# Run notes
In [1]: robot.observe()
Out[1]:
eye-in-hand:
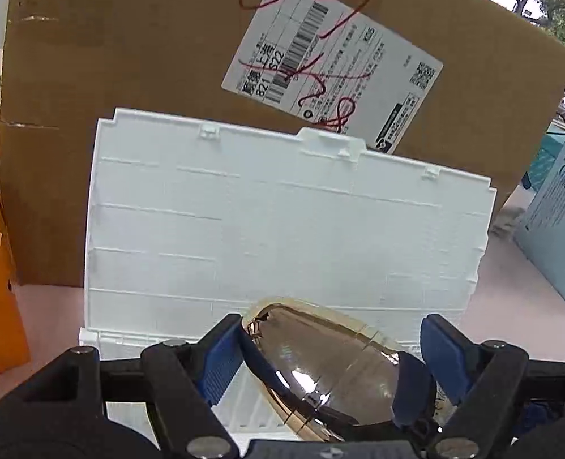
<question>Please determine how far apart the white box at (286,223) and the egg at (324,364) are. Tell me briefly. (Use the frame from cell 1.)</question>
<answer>Close to 8.1cm.</answer>
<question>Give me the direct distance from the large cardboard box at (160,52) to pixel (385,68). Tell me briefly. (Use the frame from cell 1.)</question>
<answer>It's about 14.1cm.</answer>
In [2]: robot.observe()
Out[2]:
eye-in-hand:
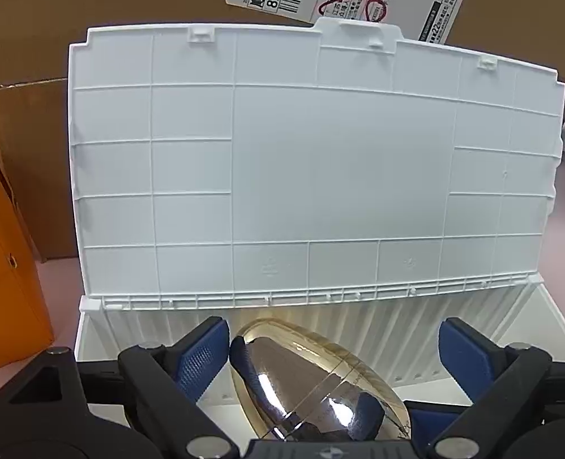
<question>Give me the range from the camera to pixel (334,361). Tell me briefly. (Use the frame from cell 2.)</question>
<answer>13.4cm or so.</answer>
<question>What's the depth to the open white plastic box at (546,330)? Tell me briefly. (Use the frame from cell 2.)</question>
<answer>Maybe 17.7cm.</answer>
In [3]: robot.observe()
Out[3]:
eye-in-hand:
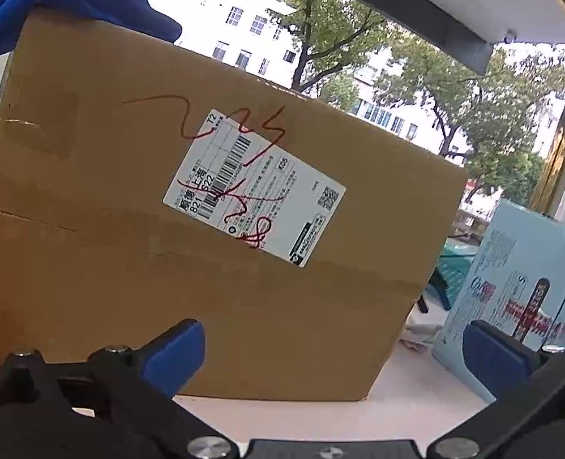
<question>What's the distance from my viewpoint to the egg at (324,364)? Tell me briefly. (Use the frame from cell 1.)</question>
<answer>Maybe 13.2cm.</answer>
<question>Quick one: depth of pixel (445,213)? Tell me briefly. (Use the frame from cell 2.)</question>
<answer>Looks like 17.0cm.</answer>
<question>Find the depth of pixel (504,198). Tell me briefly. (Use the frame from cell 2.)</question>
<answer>17.2cm or so.</answer>
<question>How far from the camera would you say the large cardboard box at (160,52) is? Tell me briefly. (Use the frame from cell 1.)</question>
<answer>Depth: 22.0cm.</answer>
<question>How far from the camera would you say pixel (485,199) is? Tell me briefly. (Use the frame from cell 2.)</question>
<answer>17.1cm or so.</answer>
